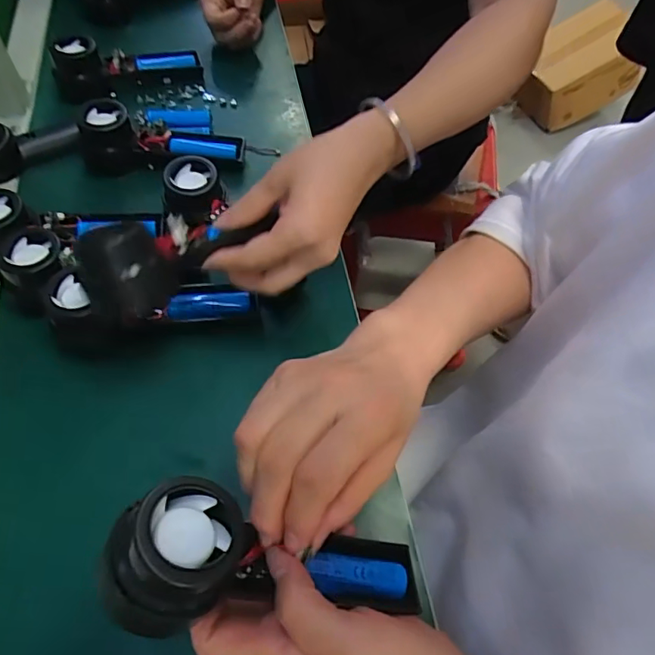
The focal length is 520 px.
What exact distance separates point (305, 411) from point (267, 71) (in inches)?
20.53

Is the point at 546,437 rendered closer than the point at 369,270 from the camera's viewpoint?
Yes

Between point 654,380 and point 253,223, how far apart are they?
9.90 inches

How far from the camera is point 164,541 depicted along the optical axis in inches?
8.75

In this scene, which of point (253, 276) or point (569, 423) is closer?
point (569, 423)

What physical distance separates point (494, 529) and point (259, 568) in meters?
0.155

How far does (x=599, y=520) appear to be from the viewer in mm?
242

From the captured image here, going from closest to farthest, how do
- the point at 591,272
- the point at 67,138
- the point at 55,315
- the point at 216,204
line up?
the point at 591,272
the point at 55,315
the point at 216,204
the point at 67,138

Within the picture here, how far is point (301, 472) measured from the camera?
22.5cm

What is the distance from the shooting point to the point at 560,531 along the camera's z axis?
0.264 metres

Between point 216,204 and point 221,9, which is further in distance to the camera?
point 221,9

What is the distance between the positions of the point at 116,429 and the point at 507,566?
0.278 metres

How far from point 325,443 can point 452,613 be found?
0.711ft

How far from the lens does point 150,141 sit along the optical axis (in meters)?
0.518

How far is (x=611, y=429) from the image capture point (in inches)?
9.78

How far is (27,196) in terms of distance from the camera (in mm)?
527

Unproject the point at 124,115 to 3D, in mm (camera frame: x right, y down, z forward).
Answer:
(-201, -210, 514)

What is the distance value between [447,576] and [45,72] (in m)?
0.638

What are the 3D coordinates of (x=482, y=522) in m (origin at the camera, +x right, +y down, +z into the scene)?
(0.102, 0.128, 0.342)

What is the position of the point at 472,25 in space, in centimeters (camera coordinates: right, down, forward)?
(11.1, -23.1, 39.9)

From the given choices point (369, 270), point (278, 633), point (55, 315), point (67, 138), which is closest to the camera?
point (278, 633)

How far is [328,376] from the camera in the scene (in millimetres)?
266

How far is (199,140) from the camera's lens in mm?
535
